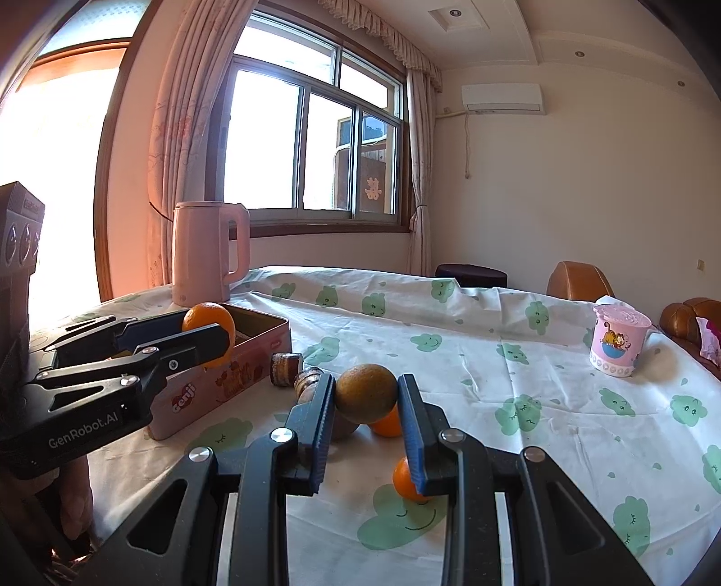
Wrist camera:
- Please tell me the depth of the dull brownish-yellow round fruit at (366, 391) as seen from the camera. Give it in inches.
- 4.1 inches
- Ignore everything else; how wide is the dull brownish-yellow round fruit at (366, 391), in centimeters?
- 2.5 centimeters
